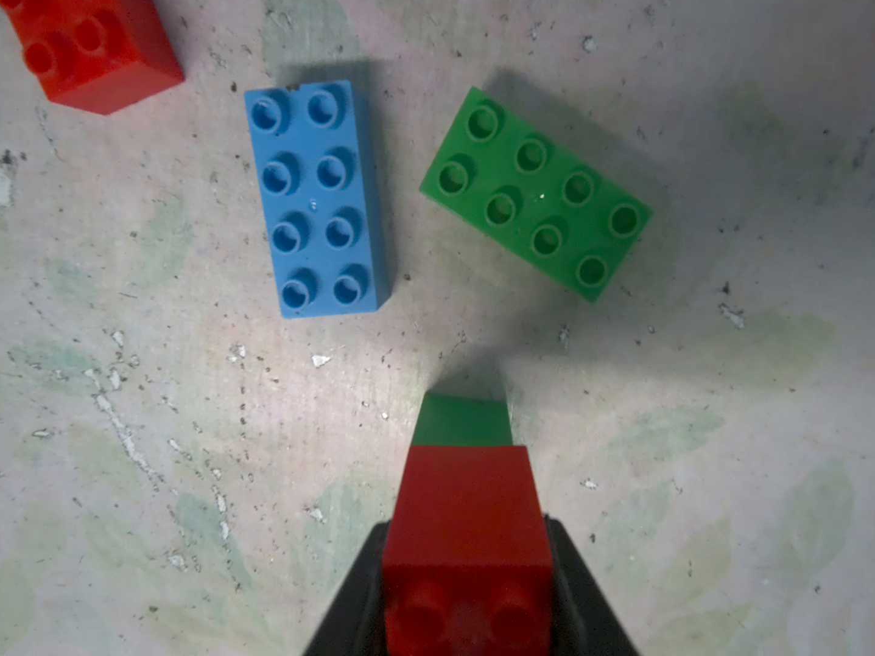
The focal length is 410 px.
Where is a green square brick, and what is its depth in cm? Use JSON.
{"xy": [461, 422], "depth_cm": 14.1}
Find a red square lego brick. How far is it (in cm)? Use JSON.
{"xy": [466, 508], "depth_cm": 8.5}
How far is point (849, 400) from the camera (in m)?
0.150
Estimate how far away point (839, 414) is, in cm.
15.1
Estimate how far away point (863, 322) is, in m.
0.145
